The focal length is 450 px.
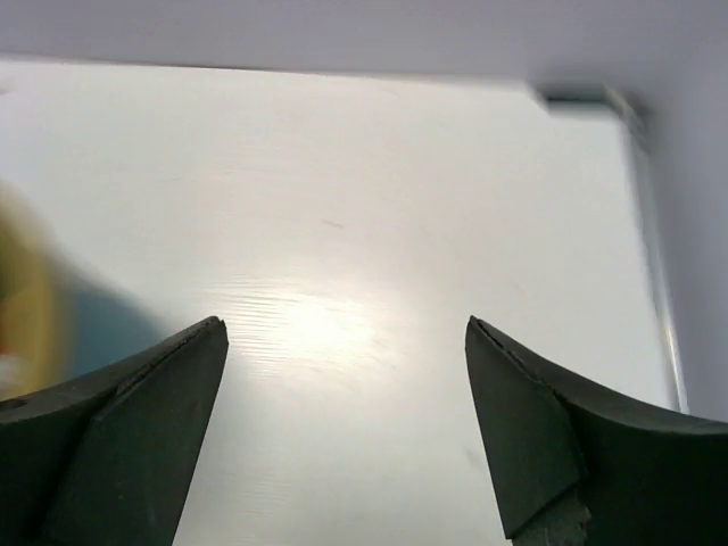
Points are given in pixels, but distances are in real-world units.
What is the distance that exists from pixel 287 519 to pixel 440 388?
21.0 centimetres

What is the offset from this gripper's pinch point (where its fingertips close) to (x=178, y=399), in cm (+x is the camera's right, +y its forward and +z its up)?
(-4.0, -3.8, -1.4)

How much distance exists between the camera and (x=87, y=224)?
527 millimetres

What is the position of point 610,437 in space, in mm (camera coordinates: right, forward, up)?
(35, 63, -23)

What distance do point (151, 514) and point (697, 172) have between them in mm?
675

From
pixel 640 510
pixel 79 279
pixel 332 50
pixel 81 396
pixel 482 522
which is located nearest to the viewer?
pixel 640 510

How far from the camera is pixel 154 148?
55.9 cm

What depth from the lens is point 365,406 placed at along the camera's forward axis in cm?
48.7

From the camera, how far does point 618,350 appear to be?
519 millimetres

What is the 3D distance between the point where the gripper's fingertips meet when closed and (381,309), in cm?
37.0

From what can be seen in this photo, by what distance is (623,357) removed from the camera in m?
0.52

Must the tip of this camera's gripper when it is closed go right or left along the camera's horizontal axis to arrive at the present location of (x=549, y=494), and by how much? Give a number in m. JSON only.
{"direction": "right", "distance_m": 0.041}

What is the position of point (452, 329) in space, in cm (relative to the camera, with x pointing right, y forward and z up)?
(10.2, 51.6, -5.7)

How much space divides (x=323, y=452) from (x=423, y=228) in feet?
0.93

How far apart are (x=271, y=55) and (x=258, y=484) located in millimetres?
516

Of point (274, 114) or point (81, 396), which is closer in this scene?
point (81, 396)

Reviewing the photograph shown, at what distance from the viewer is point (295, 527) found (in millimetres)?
450

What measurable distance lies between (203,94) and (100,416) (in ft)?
1.95

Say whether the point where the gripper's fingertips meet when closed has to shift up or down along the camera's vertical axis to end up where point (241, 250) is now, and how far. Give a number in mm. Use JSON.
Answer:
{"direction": "up", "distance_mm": 51}

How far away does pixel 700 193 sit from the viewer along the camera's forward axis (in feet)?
1.79

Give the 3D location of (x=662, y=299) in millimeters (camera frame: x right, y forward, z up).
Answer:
(371, 549, -25)

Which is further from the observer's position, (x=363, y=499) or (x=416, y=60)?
(x=416, y=60)

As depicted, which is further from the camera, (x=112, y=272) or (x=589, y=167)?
(x=589, y=167)

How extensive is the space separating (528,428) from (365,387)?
40.9cm

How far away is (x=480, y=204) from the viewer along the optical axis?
563mm

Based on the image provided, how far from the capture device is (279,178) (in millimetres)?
558

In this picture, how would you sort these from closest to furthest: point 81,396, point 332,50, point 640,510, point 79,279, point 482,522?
point 640,510 < point 81,396 < point 482,522 < point 79,279 < point 332,50
